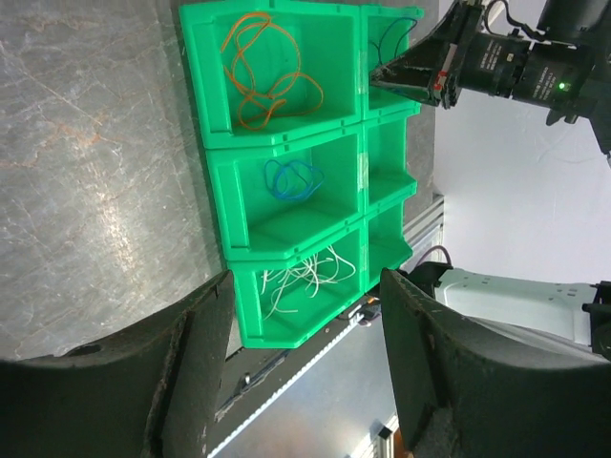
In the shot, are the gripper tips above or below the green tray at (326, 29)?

Below

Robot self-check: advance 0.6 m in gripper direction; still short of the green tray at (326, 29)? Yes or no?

No

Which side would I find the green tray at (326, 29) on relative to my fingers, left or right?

Right!

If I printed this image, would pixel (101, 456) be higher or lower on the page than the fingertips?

Lower

